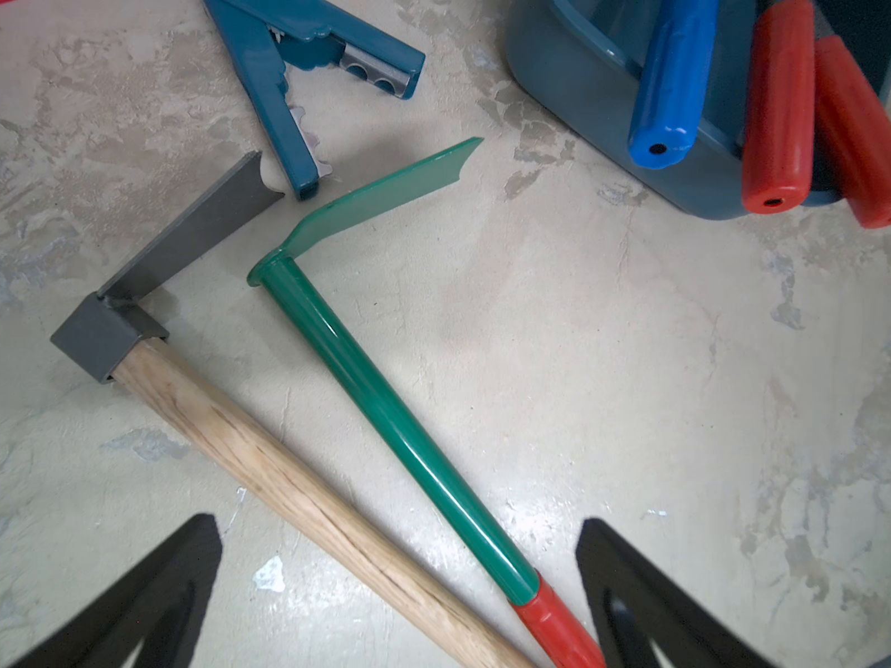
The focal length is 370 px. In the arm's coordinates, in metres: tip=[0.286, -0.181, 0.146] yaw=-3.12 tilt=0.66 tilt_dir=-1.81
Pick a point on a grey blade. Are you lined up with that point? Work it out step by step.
Grey blade: at (232, 202)
Spot straight below the gripper: (359, 454)
Offset right in the picture ≈ -0.070 m
Offset up in the picture ≈ 0.123 m
Picture right, in the arm's axes = (cos(yaw), sin(yaw)) = (cos(-3.12), sin(-3.12)) = (-1.000, -0.022)
Picture up, in the arm's axes = (-sin(yaw), cos(yaw)) = (0.022, -1.000)
Move = offset right · picture right + offset up · picture up = -0.070 · (-1.000, -0.022) + 0.123 · (0.022, -1.000) = (0.073, -0.121) m
Goal = tip + move = (0.286, -0.181) + (0.073, -0.121) = (0.359, -0.302) m
Length of the move = √(0.073² + (-0.121)²) = 0.141 m
Lined up (within 0.02 m)? 0.141 ≥ 0.02, so no
